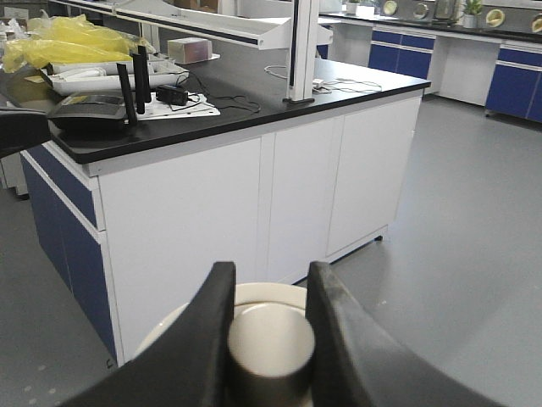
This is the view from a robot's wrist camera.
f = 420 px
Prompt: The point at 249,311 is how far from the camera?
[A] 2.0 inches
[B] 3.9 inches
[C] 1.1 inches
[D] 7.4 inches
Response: [B]

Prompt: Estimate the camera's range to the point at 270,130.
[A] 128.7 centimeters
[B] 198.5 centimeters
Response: [A]

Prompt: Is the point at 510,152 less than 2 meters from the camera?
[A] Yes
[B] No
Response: [B]

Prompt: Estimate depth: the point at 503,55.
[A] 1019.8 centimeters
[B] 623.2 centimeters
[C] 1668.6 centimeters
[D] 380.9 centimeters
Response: [D]

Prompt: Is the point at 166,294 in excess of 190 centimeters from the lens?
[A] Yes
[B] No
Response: [B]

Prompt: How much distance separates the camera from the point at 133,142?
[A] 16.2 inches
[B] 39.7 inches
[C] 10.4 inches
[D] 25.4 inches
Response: [B]

